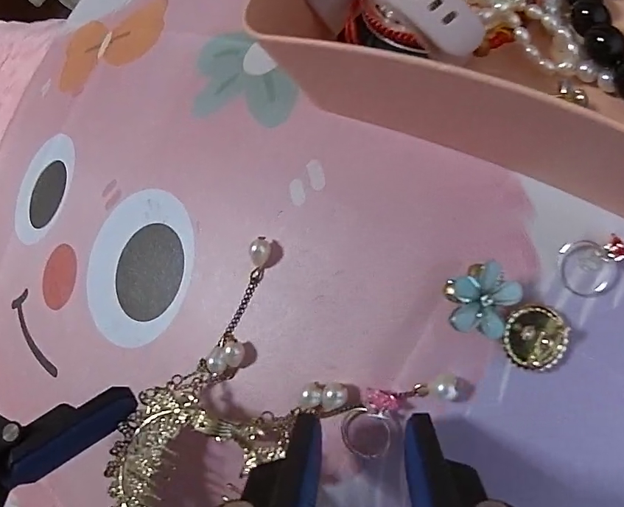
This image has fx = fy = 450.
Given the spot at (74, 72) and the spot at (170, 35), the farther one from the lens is the spot at (74, 72).
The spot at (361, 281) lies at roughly 14.2 cm from the camera.
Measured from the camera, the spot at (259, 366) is 15.0 cm away.
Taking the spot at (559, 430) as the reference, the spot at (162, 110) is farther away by 9.6 cm.
